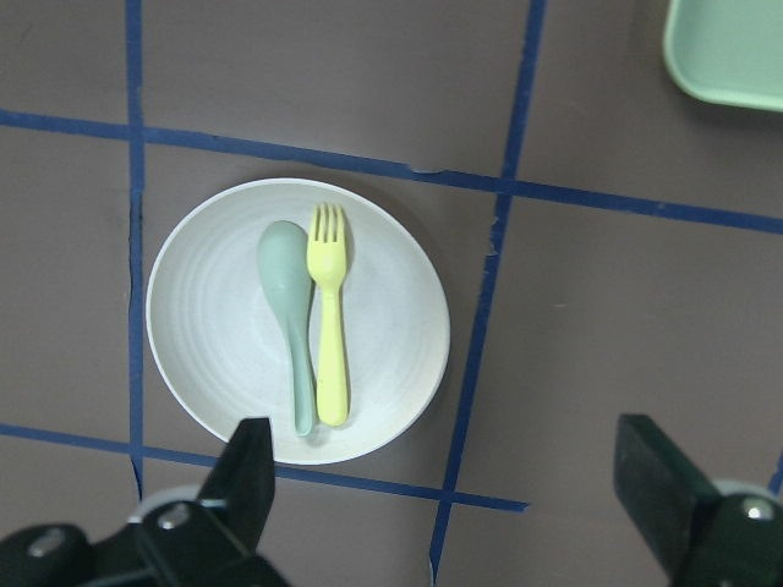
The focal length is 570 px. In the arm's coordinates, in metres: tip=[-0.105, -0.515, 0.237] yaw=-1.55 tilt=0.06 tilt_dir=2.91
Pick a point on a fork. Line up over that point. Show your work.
Fork: pixel (327, 263)
Going straight down, the gripper lands at: (431, 265)
Error right in the image ~ -0.066 m
Error up in the image ~ 0.002 m
Image right, in the arm's axes = (cos(yaw), sin(yaw)) = (cos(-1.55), sin(-1.55)) = (0.021, -1.000)
Image up, in the arm's axes = (-sin(yaw), cos(yaw)) = (1.000, 0.021)
Move = error right * image right + error up * image up = -0.066 * (0.021, -1.000) + 0.002 * (1.000, 0.021) = (0.001, 0.066) m
Target = tip + move = (-0.105, -0.515) + (0.001, 0.066) = (-0.104, -0.449) m
Distance to move = sqrt(0.001**2 + 0.066**2) = 0.066 m
Lined up already (within 0.02 m)? 0.066 >= 0.02, so no
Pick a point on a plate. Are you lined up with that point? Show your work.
Plate: pixel (213, 330)
Going straight down, the gripper lands at: (431, 265)
Error right in the image ~ -0.150 m
Error up in the image ~ -0.048 m
Image right, in the arm's axes = (cos(yaw), sin(yaw)) = (cos(-1.55), sin(-1.55)) = (0.021, -1.000)
Image up, in the arm's axes = (-sin(yaw), cos(yaw)) = (1.000, 0.021)
Move = error right * image right + error up * image up = -0.150 * (0.021, -1.000) + (-0.048) * (1.000, 0.021) = (-0.051, 0.149) m
Target = tip + move = (-0.105, -0.515) + (-0.051, 0.149) = (-0.156, -0.366) m
Distance to move = sqrt((-0.051)**2 + 0.149**2) = 0.157 m
Lined up (within 0.02 m)? 0.157 >= 0.02, so no
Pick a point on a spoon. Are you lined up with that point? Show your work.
Spoon: pixel (282, 257)
Going straight down, the gripper lands at: (431, 265)
Error right in the image ~ -0.095 m
Error up in the image ~ 0.006 m
Image right, in the arm's axes = (cos(yaw), sin(yaw)) = (cos(-1.55), sin(-1.55)) = (0.021, -1.000)
Image up, in the arm's axes = (-sin(yaw), cos(yaw)) = (1.000, 0.021)
Move = error right * image right + error up * image up = -0.095 * (0.021, -1.000) + 0.006 * (1.000, 0.021) = (0.004, 0.095) m
Target = tip + move = (-0.105, -0.515) + (0.004, 0.095) = (-0.101, -0.420) m
Distance to move = sqrt(0.004**2 + 0.095**2) = 0.095 m
Lined up (within 0.02 m)? 0.095 >= 0.02, so no
